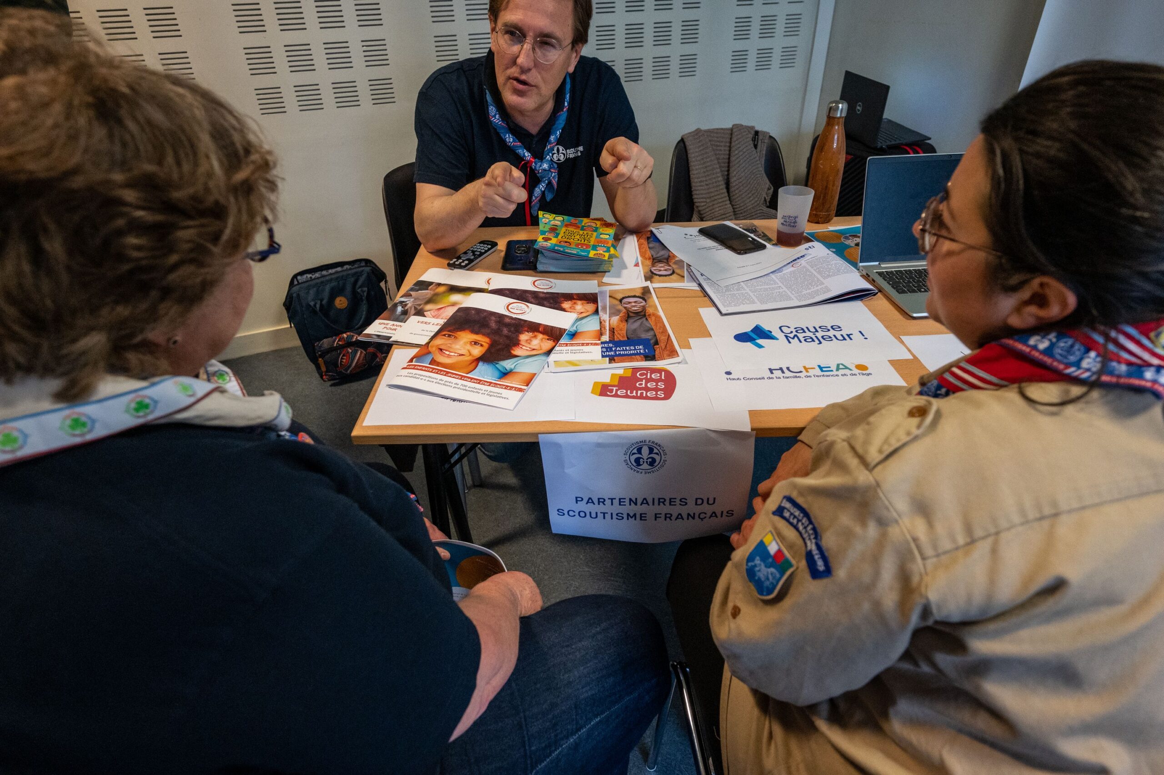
Give me the width of the black backpack, please.

roughly 0.3 m

How far from the camera would you say the open magazine seen at (790, 285) is?

It's roughly 1.2 m from the lens.

the woman's eyeglasses seen at (935, 235) vs the copper water bottle, which is further away

The copper water bottle is the more distant one.

How do the black backpack and the blue scout scarf with patch seen at (520, 150) compare, which is closer to the camera?

The blue scout scarf with patch.

